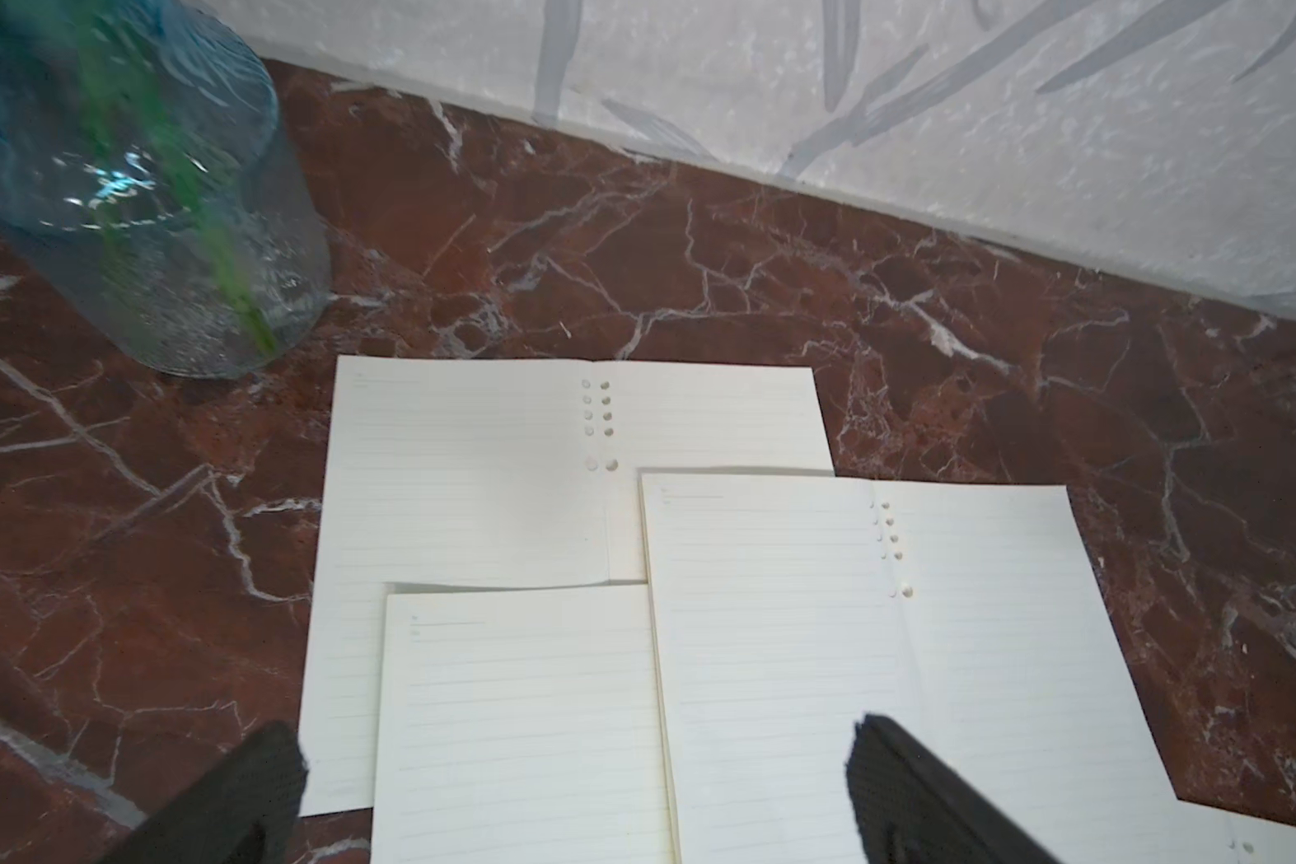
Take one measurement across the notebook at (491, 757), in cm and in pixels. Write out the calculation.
True size ≈ 13.5 cm
Endpoints: (376, 757), (662, 757)
Size in pixels = 662 - 376 = 286 px
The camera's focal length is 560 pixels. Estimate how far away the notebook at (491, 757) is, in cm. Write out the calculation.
Depth = focal length * true size / size in pixels = 560 * 13.5 / 286 = 26.4 cm
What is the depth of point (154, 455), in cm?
28.0
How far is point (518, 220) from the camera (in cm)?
37.4
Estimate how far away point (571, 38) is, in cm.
38.7
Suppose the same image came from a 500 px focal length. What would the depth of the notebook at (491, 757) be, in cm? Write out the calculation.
Depth = focal length * true size / size in pixels = 500 * 13.5 / 286 = 23.6 cm
